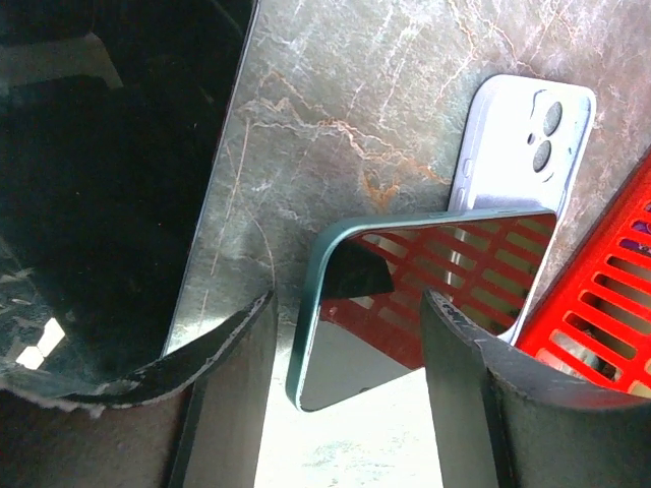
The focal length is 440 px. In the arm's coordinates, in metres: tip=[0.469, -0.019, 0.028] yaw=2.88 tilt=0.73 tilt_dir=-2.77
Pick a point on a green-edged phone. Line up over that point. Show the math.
Green-edged phone: at (386, 315)
Going straight down, the gripper lands at: (348, 300)
Error right in the picture ≈ 0.014 m
Error up in the picture ≈ -0.011 m
Picture right, in the arm's axes = (cos(yaw), sin(yaw)) = (cos(2.88), sin(2.88)) = (-0.966, 0.259)
Picture up, in the arm's axes = (-sin(yaw), cos(yaw)) = (-0.259, -0.966)
Move = error right × picture right + error up × picture up = 0.014 × (-0.966, 0.259) + (-0.011) × (-0.259, -0.966) = (-0.011, 0.014) m
Target = tip + move = (0.469, -0.019) + (-0.011, 0.014) = (0.458, -0.005) m
Distance to move = √((-0.011)² + 0.014²) = 0.018 m
Already lined up (within 0.02 m)? 0.018 < 0.02, so yes
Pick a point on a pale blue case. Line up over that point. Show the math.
Pale blue case: at (526, 143)
Going straight down, the gripper lands at: (348, 300)
Error right in the picture ≈ 0.106 m
Error up in the picture ≈ 0.036 m
Picture right, in the arm's axes = (cos(yaw), sin(yaw)) = (cos(2.88), sin(2.88)) = (-0.966, 0.259)
Picture up, in the arm's axes = (-sin(yaw), cos(yaw)) = (-0.259, -0.966)
Move = error right × picture right + error up × picture up = 0.106 × (-0.966, 0.259) + 0.036 × (-0.259, -0.966) = (-0.112, -0.007) m
Target = tip + move = (0.469, -0.019) + (-0.112, -0.007) = (0.357, -0.026) m
Distance to move = √((-0.112)² + (-0.007)²) = 0.112 m
Already lined up (within 0.02 m)? 0.112 ≥ 0.02, so no
